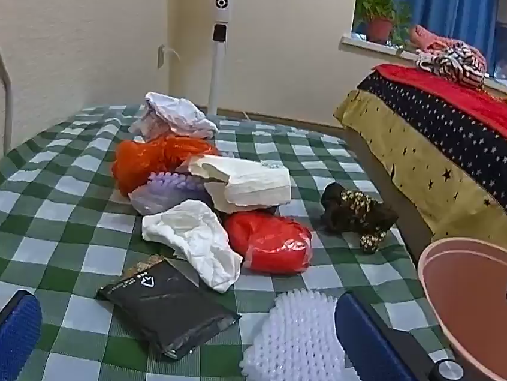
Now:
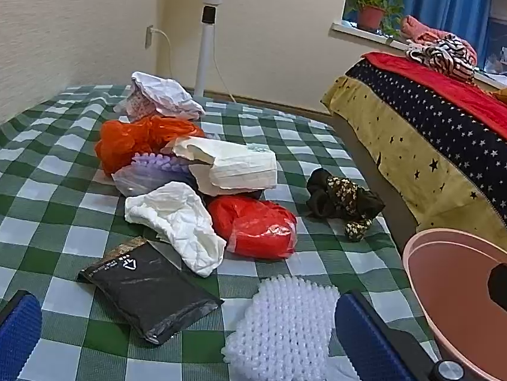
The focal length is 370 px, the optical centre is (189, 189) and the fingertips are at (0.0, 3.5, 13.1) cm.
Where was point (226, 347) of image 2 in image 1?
[244, 360]
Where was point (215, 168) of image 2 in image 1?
[230, 185]
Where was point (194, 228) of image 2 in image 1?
[210, 245]
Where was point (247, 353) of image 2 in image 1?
[265, 365]
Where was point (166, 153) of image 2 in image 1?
[181, 171]
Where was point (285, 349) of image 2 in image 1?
[302, 361]
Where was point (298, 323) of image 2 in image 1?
[314, 335]
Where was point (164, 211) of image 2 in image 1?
[180, 229]
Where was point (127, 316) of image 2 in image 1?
[146, 331]
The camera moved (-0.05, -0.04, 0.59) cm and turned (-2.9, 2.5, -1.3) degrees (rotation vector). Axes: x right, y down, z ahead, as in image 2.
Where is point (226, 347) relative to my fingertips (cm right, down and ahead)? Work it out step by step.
Match in image 1: (244, 360)
Lens distortion: too large to triangulate
Depth by eye ≈ 19.9 cm
Right of the camera ≈ 2.2 cm
Down from the camera ≈ 9.1 cm
From the fingertips = (right, down, depth) − fingertips = (2.2, 9.1, 19.9) − (0.0, 3.5, 13.1) = (2.2, 5.6, 6.8) cm
If I closed now, would that point be between the fingertips? no
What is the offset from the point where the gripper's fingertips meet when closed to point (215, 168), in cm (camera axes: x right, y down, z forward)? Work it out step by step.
Match in image 1: (230, 185)
Lens distortion: small
Without the rotation = (230, 185) rotated by (2.9, -2.5, 1.3) degrees = (214, 167)
Parallax in x = 214 − 215 = -1 px, too small to triangulate
Depth by eye ≈ 31.5 cm
Right of the camera = (x − centre x) × depth ÷ focal length = (215 − 189) × 31.5 ÷ 370 = 2.2 cm
Down from the camera = (y − centre y) × depth ÷ focal length = (168 − 189) × 31.5 ÷ 370 = -1.8 cm
From the fingertips = (right, down, depth) − fingertips = (2.2, -1.8, 31.5) − (0.0, 3.5, 13.1) = (2.2, -5.3, 18.4) cm
If I closed now, would that point be between the fingertips? no
